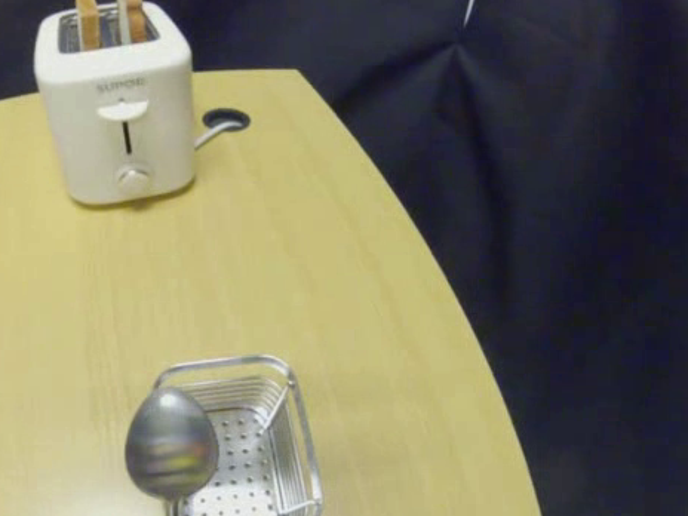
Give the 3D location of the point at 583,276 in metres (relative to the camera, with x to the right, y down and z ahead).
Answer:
(0.401, 0.009, 0.712)

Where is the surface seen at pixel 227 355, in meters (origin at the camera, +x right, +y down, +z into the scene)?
(-0.084, 0.081, 0.336)

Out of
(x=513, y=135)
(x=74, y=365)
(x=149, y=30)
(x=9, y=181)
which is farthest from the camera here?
(x=513, y=135)

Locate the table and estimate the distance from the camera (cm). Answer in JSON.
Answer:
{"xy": [52, 294], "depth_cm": 33.4}

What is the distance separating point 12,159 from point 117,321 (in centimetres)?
29.4

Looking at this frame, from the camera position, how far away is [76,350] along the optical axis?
30.5cm

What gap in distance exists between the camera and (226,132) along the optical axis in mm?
535

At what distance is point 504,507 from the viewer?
11.90 inches

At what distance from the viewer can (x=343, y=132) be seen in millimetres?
591

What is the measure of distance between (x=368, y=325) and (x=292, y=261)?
9.2cm

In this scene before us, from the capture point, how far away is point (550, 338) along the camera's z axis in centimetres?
78.0

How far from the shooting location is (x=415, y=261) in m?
0.46

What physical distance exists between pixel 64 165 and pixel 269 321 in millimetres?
236

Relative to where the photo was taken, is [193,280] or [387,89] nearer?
[193,280]

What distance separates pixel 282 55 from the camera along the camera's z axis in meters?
0.78

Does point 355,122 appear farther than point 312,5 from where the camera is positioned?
Yes

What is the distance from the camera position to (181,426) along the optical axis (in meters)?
0.15

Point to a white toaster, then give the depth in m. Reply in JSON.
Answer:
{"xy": [116, 108], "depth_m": 0.323}

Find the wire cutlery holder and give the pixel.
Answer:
(282, 398)

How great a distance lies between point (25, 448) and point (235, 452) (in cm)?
14.6

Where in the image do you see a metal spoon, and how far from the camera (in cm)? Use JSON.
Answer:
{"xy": [171, 447], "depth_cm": 14.4}
